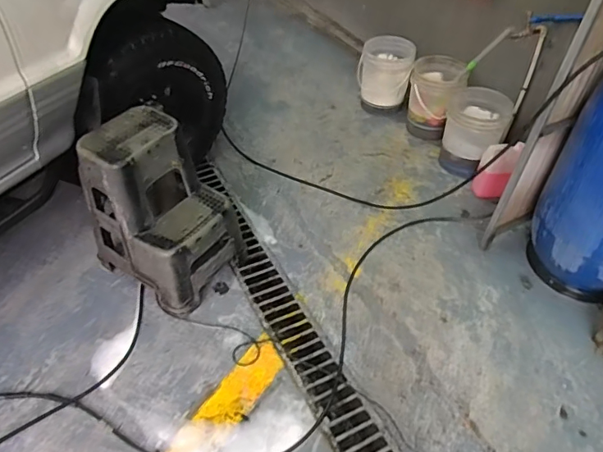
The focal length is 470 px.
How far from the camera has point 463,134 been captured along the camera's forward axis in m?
2.438

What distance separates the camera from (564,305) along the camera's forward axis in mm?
2032

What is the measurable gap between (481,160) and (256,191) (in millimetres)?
1164

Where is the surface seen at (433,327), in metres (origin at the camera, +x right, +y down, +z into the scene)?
(0.537, 0.414, 1.923)

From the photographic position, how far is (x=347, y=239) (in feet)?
7.461

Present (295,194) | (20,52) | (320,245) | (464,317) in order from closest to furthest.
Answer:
(20,52), (464,317), (320,245), (295,194)

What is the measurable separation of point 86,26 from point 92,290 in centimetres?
102.9

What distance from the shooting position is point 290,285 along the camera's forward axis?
2.075 metres

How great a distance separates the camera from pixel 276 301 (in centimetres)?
201.9

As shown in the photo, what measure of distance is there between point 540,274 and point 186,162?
162.1 centimetres

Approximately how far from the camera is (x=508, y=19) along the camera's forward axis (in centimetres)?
244.8

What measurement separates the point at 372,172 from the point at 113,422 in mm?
1718

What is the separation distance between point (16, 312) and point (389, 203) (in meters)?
1.736

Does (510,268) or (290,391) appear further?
(510,268)

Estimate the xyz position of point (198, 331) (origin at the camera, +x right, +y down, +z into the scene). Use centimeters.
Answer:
(-41.1, 42.0, 187.3)

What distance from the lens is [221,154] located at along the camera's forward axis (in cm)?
270.6

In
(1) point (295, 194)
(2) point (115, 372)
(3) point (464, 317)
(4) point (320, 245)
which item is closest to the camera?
(2) point (115, 372)

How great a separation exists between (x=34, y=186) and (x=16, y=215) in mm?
150

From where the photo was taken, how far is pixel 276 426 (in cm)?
161.9

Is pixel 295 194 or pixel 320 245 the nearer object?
pixel 320 245

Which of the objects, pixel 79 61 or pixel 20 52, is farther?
pixel 79 61

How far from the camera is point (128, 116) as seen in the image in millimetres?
1752

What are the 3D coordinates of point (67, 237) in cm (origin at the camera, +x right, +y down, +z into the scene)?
(-108.1, 5.3, 217.9)
